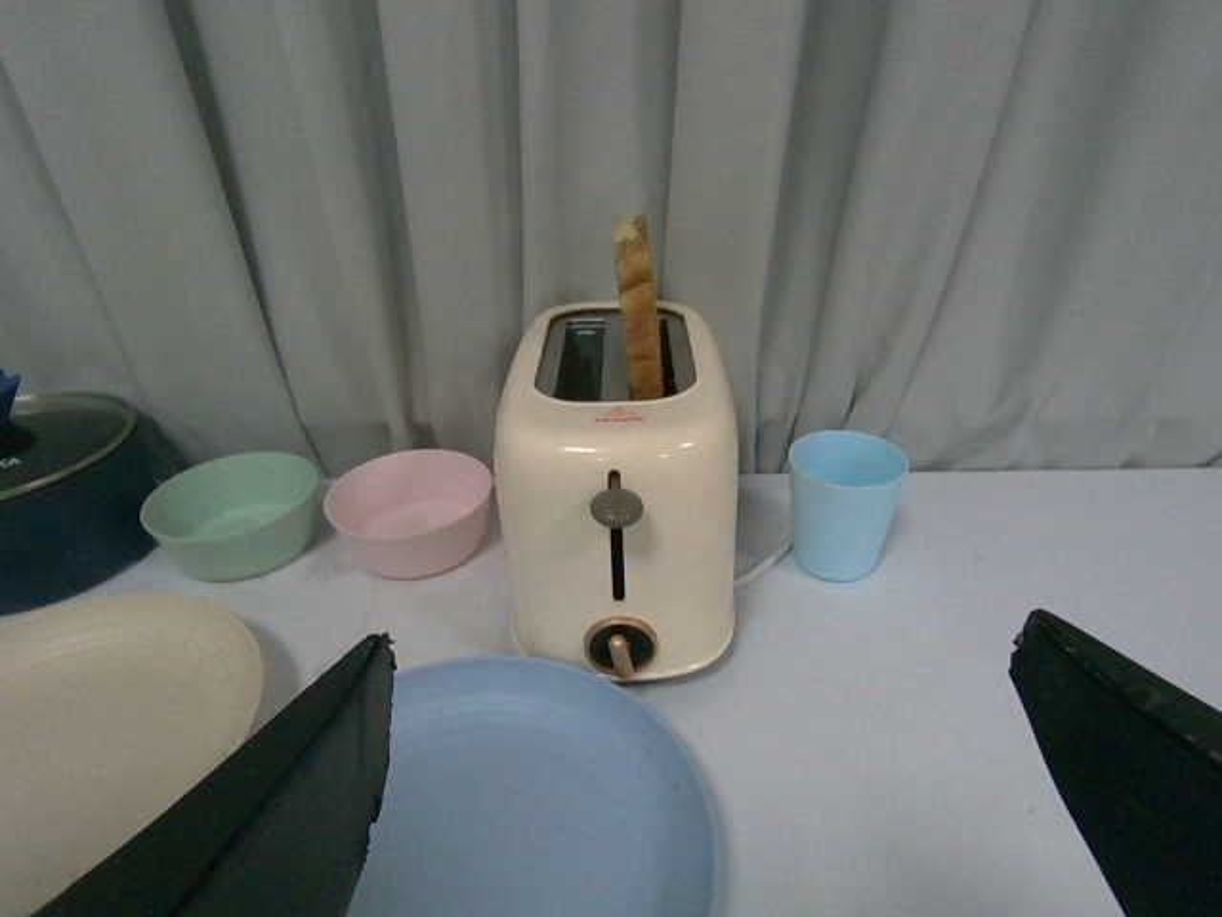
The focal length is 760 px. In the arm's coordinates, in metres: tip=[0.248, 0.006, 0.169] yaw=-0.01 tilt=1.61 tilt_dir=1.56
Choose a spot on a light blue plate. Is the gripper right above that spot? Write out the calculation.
Light blue plate: pixel (537, 803)
Where the gripper would land: below the image
Gap right in the image ≈ -0.053 m
Gap up in the image ≈ 0.171 m
Image right, in the arm's axes = (cos(yaw), sin(yaw)) = (cos(-0.01), sin(-0.01)) = (1.000, -0.010)
Image up, in the arm's axes = (-sin(yaw), cos(yaw)) = (0.010, 1.000)
Move = gap right × image right + gap up × image up = -0.053 × (1.000, -0.010) + 0.171 × (0.010, 1.000) = (-0.051, 0.172) m
New position = tip + move = (0.248, 0.006) + (-0.051, 0.172) = (0.197, 0.178) m
Distance to move = √((-0.051)² + 0.172²) = 0.179 m
Lined up (within 0.02 m)? 0.179 ≥ 0.02, so no
